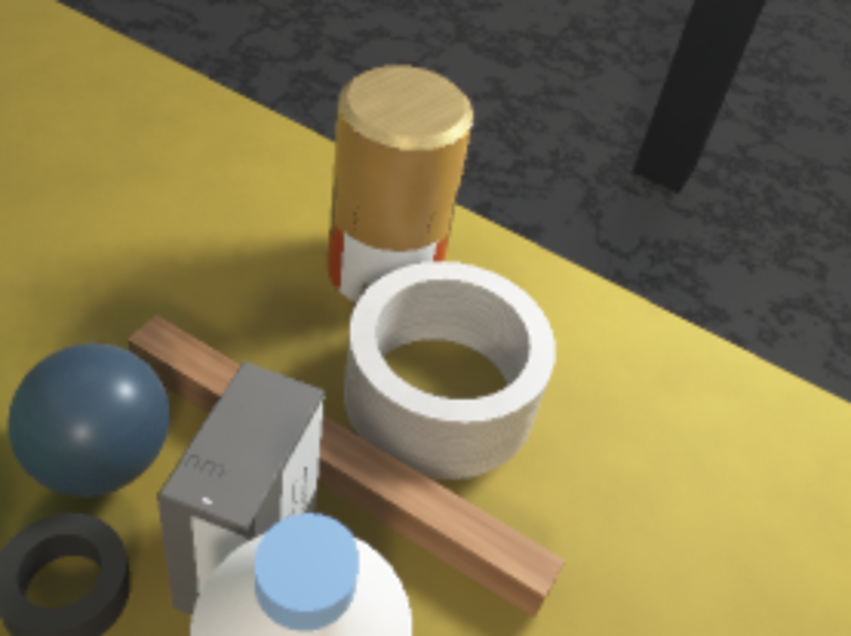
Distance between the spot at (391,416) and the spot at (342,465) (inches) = 1.2
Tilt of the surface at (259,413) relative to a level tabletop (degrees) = 0
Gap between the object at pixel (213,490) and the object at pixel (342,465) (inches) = 0.5
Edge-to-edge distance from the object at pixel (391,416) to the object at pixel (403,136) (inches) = 0.3
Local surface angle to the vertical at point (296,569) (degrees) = 90
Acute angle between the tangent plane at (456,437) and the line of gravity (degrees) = 1
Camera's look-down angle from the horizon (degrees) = 48
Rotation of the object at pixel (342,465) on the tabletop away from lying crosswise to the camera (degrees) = 32
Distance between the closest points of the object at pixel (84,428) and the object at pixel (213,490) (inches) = 1.3
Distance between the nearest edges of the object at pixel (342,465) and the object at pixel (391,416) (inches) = 0.3
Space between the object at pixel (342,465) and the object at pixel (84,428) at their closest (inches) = 0.7
